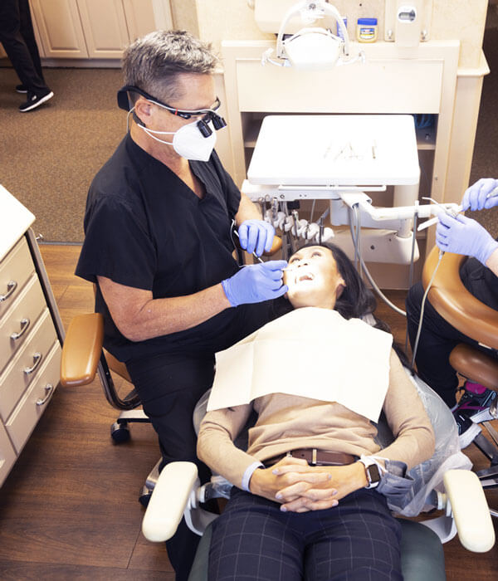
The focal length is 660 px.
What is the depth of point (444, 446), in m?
1.295
